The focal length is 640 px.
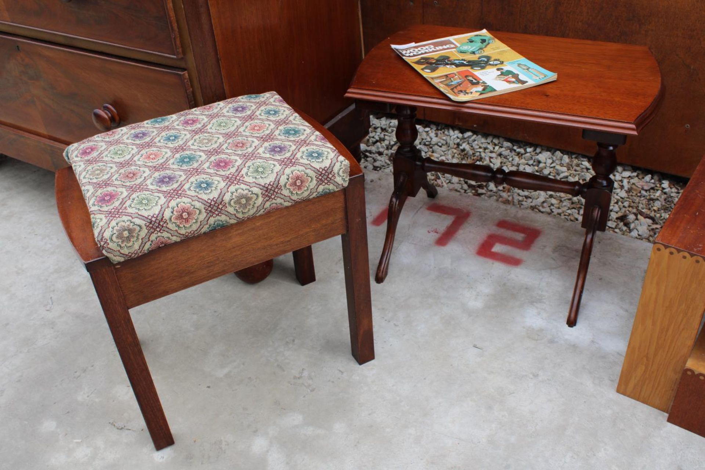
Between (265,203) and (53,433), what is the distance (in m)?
0.71

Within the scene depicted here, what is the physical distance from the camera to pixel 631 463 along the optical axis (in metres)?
1.20

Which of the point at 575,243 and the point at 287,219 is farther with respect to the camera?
the point at 575,243

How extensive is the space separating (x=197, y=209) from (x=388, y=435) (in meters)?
0.59

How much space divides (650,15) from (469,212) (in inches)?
28.2

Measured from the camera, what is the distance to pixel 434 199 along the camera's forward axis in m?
1.98

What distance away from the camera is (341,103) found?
1922 mm

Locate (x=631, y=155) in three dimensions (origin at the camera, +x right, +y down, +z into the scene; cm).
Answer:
(84, -24, 194)

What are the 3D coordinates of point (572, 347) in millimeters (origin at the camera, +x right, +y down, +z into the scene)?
(494, 252, 1450)

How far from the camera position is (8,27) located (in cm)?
175

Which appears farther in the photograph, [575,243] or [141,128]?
[575,243]

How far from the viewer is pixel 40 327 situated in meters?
1.63

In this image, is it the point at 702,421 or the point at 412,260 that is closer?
the point at 702,421

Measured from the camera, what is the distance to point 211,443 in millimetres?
1295

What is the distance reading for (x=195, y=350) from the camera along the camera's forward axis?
1519 mm

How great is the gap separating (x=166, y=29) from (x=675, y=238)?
1.10 metres

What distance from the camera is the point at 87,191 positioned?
109 cm

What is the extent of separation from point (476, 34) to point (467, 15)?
1.60 feet

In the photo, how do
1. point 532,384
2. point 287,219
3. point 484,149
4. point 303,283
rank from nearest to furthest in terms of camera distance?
1. point 287,219
2. point 532,384
3. point 303,283
4. point 484,149

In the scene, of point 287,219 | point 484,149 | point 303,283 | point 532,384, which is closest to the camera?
point 287,219

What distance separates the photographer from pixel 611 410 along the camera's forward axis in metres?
1.30

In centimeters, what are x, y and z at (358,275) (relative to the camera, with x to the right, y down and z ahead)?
(1, 8, 130)

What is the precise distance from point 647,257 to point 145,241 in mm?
1284
